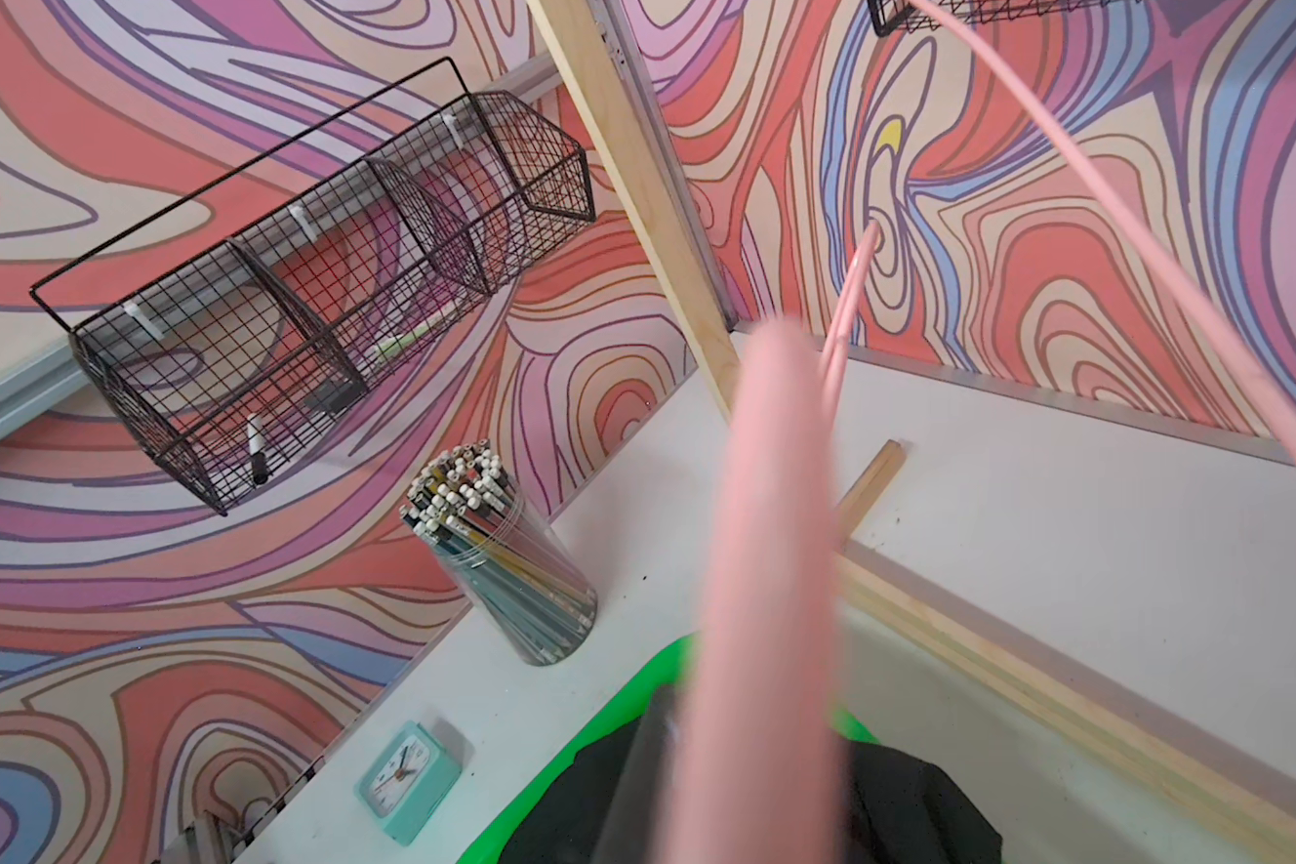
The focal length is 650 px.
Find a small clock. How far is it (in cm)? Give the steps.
Pixel: (410, 777)
Opposite edges: (377, 759), (436, 807)
Size in the image = √((436 − 377)² + (807 − 759)²) = 76 px
Physical size ≈ 6.3 cm
Depth = focal length × physical size / size in the image = 650 × 6.3 / 76 = 53.9 cm
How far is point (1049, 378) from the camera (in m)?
0.633
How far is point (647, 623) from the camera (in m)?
0.582
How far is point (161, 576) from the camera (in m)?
0.546
